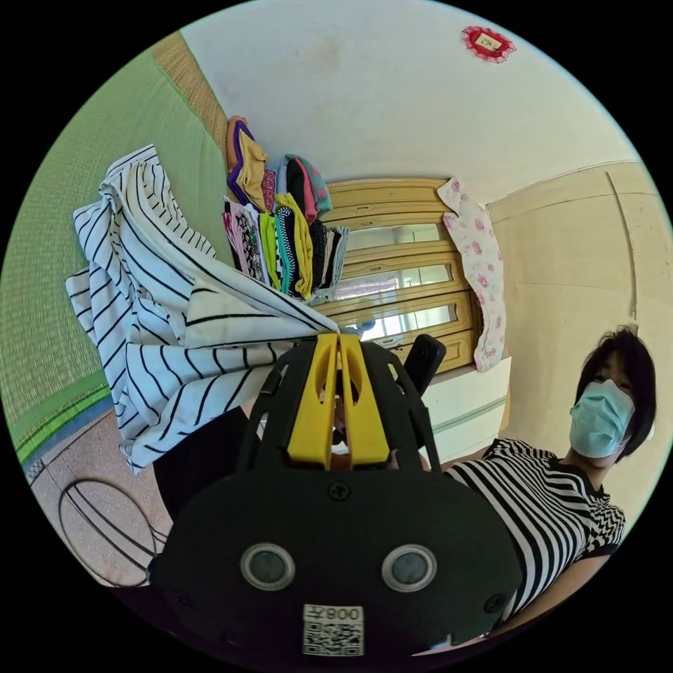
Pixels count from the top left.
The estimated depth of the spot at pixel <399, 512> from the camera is 4 centimeters.
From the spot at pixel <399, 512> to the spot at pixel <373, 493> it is 1 centimeter.
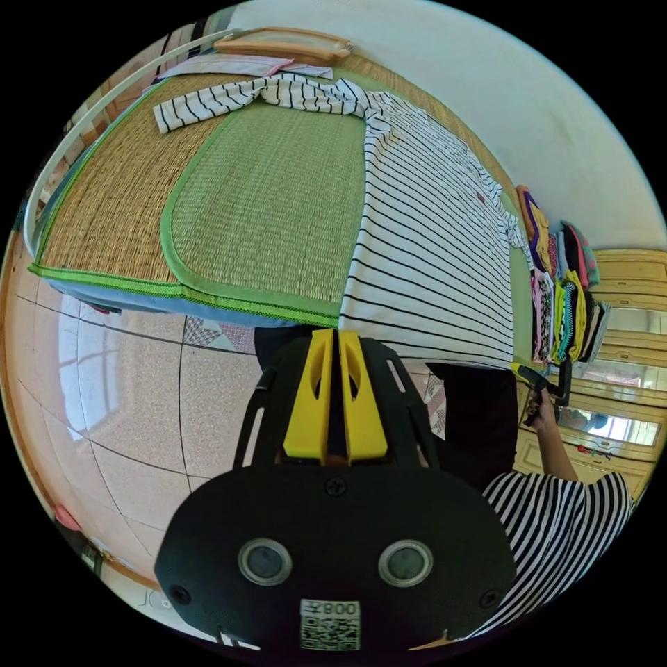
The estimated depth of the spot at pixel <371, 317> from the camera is 30 centimeters.
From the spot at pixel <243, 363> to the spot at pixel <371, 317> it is 81 centimeters.
